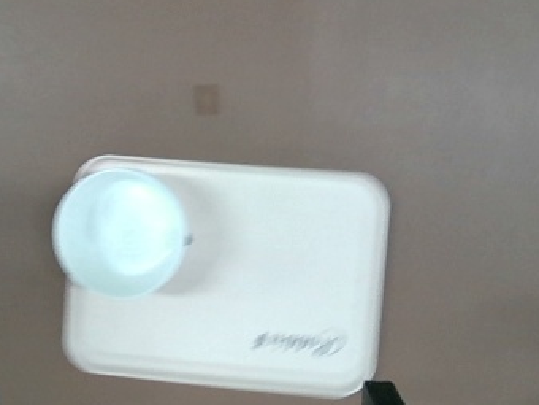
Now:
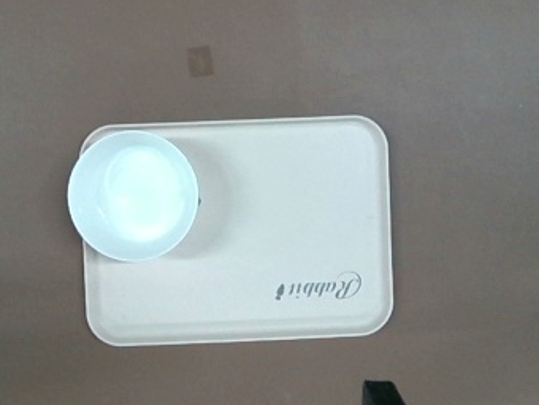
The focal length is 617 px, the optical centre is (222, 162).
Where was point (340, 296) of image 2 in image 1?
[320, 353]
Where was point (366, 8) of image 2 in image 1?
[385, 63]
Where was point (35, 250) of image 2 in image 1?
[24, 268]
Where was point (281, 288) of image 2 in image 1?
[261, 337]
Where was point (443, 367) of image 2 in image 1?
out of view
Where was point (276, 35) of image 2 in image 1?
[287, 81]
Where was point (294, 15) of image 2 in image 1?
[308, 62]
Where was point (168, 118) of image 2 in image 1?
[168, 153]
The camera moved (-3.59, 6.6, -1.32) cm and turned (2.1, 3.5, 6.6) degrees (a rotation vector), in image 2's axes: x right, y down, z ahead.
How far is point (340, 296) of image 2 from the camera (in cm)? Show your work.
Same point in image 1: (320, 353)
Lens distortion: small
Corrected for the turn = (320, 353) rotated by (-2.1, -3.5, -6.6) degrees = (305, 366)
Disparity in y = 366 - 296 = 70 px
Pixels from centre = 366 - 162 = 204 px
Depth = (focal length * move down - pixels from centre * move ahead) / disparity = (617 * 6.6 - 204 * (-1.32)) / 70 = (4072.2 - (-269.28)) / 70 = 4341.48 / 70 = 62.0 cm
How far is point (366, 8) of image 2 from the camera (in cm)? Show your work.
Same point in image 1: (385, 63)
Lens distortion: small
Corrected for the turn = (385, 63) rotated by (-2.1, -3.5, -6.6) degrees = (334, 72)
Disparity in y = 72 - 8 = 64 px
Pixels from centre = 72 - 162 = -90 px
Depth = (focal length * move down - pixels from centre * move ahead) / disparity = (617 * 6.6 - (-90) * (-1.32)) / 64 = (4072.2 - 118.8) / 64 = 3953.4 / 64 = 61.8 cm
